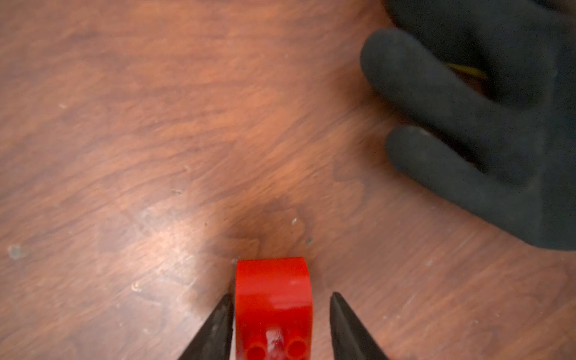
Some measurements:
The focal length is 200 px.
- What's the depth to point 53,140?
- 74 millimeters
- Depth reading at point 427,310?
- 121 millimeters
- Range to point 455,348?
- 131 millimeters
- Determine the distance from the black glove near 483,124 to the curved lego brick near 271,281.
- 100 millimeters
